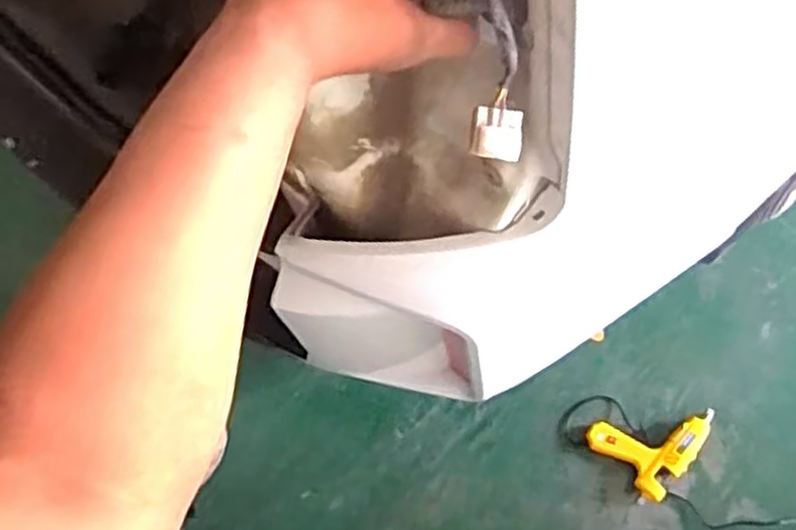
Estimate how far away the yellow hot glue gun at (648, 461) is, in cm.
134.5
